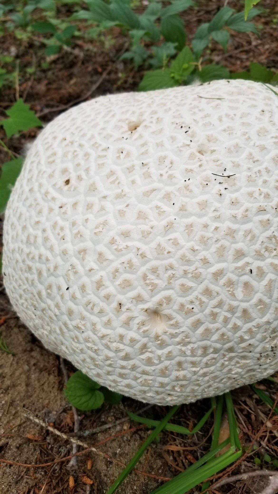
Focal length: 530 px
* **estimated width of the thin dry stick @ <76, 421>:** 0.4 centimetres
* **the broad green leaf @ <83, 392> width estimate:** 3.5 centimetres
